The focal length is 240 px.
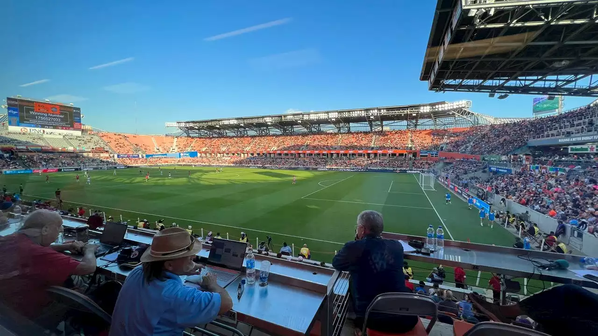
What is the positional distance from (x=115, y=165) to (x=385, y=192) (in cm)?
5718

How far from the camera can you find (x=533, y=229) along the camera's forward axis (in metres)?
10.8

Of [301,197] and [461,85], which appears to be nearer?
[461,85]

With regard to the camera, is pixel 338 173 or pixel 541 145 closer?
pixel 541 145

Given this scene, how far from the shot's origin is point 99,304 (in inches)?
102

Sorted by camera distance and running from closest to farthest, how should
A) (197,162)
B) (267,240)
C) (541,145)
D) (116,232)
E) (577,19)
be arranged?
(116,232) → (577,19) → (267,240) → (541,145) → (197,162)

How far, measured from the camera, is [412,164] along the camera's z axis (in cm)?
4562

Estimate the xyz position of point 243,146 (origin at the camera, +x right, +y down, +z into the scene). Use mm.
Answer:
(-16255, -6189, 69500)

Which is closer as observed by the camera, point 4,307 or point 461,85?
point 4,307

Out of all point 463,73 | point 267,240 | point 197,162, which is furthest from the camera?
point 197,162

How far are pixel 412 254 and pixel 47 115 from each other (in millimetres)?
53781

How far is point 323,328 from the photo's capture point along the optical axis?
2.34 meters

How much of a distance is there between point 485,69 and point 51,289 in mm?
11798

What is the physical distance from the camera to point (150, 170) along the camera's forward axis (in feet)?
151

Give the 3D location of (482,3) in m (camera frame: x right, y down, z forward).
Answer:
(4.34, -3.89, 5.64)

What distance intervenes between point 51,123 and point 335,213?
4814 cm

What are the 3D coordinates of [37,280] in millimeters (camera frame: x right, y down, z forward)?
(-2580, 1111, 2352)

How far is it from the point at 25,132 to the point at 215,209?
4313 centimetres

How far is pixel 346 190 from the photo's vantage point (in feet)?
79.2

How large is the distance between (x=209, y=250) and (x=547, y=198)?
1792 cm

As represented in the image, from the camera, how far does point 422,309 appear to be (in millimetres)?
2012

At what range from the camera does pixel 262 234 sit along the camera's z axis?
12.1 m

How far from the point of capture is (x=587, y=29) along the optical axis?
21.1 ft
